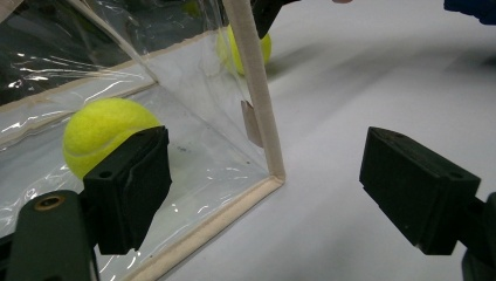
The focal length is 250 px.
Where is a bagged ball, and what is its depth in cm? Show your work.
Location: (105, 132)
Edge pixels: (65, 155), (138, 104)
Size in pixels = sqrt((138 - 65)^2 + (155 - 104)^2) = 89 px
True size ≈ 5.6 cm
Distance from the camera = focal length * true size / size in pixels = 250 * 5.6 / 89 = 15.7 cm
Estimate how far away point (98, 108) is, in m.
0.17
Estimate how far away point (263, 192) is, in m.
0.18
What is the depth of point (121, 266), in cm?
14.9
